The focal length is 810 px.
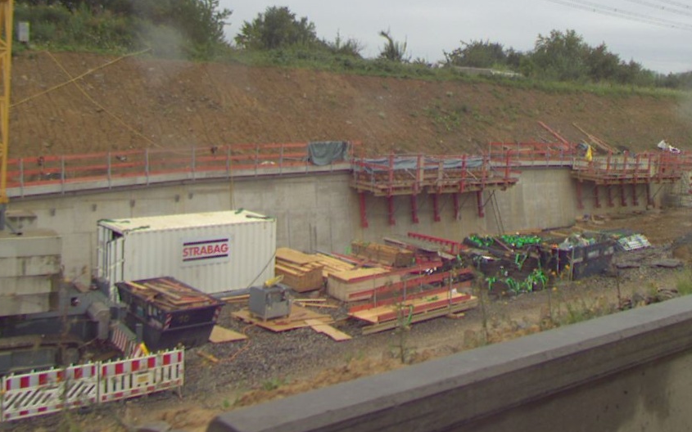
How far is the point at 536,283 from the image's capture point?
3236cm

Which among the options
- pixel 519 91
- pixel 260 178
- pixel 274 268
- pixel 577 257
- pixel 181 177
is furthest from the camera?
pixel 519 91

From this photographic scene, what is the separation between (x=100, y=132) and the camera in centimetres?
3907

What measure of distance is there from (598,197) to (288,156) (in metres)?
25.1

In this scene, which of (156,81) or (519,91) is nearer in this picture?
(156,81)

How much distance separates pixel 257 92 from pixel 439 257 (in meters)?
17.9

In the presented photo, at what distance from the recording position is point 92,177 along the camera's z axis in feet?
111

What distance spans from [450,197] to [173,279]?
24.5 m

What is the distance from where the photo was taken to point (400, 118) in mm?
52920

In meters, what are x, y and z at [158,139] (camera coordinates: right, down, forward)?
(-9.31, -3.69, 40.24)

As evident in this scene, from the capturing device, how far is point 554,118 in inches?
2553

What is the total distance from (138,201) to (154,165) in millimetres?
3149

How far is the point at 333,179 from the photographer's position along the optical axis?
42100mm

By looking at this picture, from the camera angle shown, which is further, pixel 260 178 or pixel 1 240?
pixel 260 178

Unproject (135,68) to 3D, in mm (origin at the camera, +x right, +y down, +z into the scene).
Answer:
(-11803, -8009, 45171)

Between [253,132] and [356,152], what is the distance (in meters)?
6.30

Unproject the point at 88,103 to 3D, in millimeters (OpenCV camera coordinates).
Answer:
(-13104, -5528, 41162)

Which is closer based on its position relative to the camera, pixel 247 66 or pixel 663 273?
pixel 663 273

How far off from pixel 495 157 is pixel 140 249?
27.1 meters

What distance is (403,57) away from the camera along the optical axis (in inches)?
2765

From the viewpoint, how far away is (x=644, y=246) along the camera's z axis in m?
41.0

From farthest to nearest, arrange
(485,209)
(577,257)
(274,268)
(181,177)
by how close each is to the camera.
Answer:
(485,209) > (181,177) > (577,257) > (274,268)

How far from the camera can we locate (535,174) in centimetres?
5290
